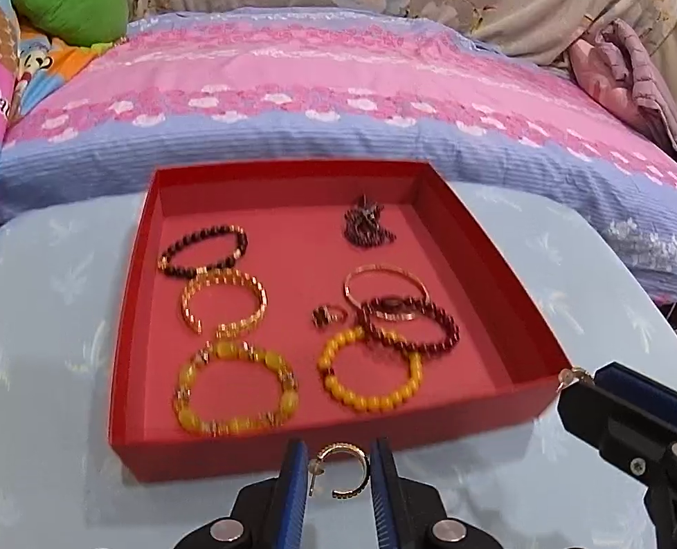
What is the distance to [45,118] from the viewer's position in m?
0.436

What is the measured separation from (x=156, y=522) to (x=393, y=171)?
327mm

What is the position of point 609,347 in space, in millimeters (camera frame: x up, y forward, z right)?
(-52, 297, 224)

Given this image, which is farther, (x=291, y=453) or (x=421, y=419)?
(x=421, y=419)

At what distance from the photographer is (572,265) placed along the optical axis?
374 mm

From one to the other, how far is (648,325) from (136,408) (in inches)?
16.76

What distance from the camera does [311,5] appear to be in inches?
39.64

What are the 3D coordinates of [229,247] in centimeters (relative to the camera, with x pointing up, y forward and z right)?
(2.2, 32.8, -8.5)

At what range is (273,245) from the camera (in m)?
0.335

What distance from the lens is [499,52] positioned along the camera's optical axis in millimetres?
1074

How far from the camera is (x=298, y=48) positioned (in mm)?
732

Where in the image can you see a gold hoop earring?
[340, 469]

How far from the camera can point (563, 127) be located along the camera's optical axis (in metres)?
0.647

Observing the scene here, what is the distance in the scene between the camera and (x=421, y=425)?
0.197 m

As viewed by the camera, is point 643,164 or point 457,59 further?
point 457,59

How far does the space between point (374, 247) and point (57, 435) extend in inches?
10.66

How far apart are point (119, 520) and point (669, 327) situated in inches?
19.02
